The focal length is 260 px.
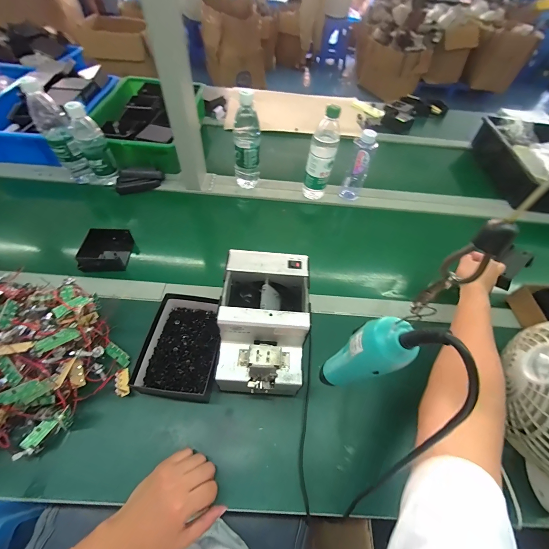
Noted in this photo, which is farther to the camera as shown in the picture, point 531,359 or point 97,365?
point 97,365

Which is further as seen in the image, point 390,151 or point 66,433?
point 390,151

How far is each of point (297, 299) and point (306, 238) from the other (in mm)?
546

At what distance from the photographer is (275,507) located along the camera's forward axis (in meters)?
0.351

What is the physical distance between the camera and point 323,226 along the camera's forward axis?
0.881 metres

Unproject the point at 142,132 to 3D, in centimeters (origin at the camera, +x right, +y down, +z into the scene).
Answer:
(-36.7, -39.4, 73.5)

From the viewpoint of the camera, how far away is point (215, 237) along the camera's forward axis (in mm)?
955

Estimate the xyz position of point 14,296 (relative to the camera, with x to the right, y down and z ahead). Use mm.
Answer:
(-449, 37, 457)

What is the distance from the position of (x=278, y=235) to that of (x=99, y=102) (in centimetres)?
69.8

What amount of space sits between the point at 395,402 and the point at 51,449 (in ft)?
1.667

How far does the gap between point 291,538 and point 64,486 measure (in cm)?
37.4

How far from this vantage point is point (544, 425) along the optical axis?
30.9cm

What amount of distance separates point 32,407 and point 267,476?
347mm

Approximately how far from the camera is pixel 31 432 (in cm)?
36.2

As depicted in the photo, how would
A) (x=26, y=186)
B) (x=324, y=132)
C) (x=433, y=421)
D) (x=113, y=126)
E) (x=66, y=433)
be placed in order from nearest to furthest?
(x=433, y=421)
(x=66, y=433)
(x=324, y=132)
(x=113, y=126)
(x=26, y=186)

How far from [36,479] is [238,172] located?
0.722 metres

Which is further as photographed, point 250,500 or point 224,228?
point 224,228

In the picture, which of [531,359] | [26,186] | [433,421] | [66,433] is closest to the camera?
[433,421]

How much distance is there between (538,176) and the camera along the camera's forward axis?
74.4 cm

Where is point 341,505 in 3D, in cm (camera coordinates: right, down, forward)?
(9.2, 32.0, 36.7)

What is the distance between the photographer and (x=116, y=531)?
0.988 feet

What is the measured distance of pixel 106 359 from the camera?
0.434 m

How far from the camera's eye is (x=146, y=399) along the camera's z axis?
417 mm
